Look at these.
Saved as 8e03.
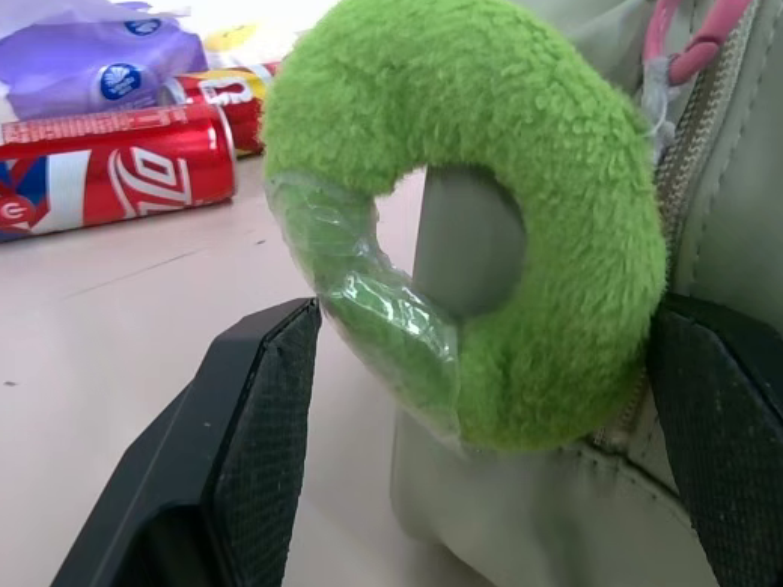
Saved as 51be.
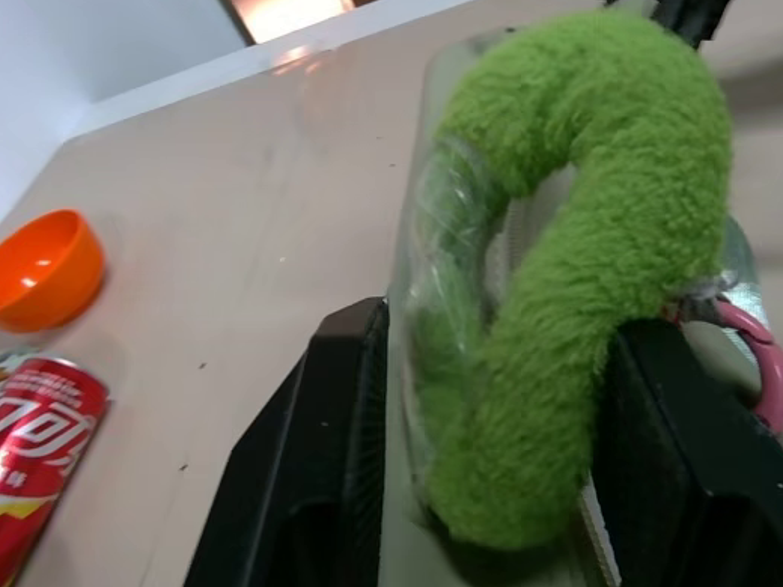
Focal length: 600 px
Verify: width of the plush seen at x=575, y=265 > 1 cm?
yes

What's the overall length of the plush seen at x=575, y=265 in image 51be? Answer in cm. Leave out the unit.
7.1

